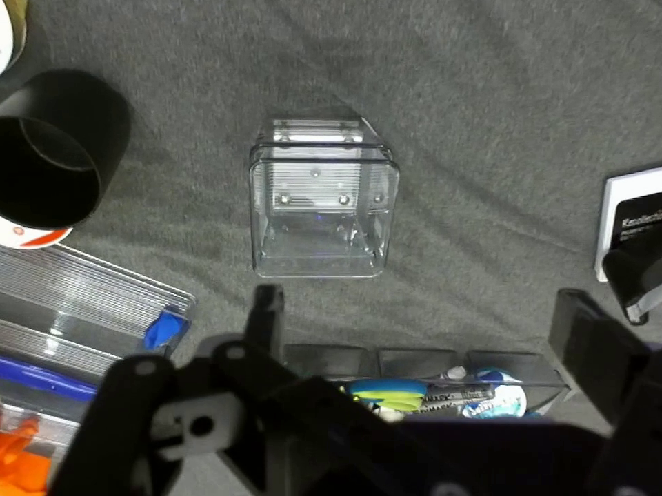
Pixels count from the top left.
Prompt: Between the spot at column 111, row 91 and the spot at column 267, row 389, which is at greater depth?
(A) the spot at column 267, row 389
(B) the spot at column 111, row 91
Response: (B)

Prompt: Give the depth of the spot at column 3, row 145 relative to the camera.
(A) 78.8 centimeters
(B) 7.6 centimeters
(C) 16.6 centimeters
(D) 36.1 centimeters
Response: (D)

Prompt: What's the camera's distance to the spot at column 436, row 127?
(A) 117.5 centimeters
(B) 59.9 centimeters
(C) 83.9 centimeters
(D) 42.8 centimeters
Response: (D)

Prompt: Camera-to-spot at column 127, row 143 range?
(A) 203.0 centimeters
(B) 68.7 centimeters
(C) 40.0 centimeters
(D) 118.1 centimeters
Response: (C)

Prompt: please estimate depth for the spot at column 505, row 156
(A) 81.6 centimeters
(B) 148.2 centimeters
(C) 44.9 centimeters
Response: (C)

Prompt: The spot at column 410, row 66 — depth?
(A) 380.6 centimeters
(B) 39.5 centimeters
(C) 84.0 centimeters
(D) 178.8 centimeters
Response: (B)

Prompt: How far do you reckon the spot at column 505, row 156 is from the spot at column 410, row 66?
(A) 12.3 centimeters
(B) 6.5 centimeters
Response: (A)

